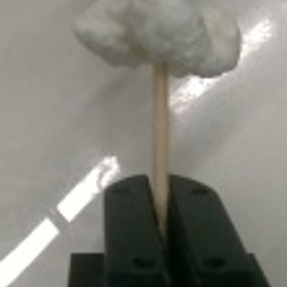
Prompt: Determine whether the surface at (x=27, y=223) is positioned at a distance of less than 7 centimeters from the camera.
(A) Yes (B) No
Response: B

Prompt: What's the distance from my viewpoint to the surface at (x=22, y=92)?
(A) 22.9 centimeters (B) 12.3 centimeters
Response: B

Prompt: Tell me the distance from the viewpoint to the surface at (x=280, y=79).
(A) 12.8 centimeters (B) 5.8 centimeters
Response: A

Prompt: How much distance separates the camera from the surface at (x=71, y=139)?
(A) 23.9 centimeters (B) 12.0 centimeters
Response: B

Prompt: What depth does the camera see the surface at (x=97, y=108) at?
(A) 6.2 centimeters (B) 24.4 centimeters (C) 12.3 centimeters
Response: C

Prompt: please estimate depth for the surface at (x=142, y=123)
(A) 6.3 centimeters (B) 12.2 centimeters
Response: B

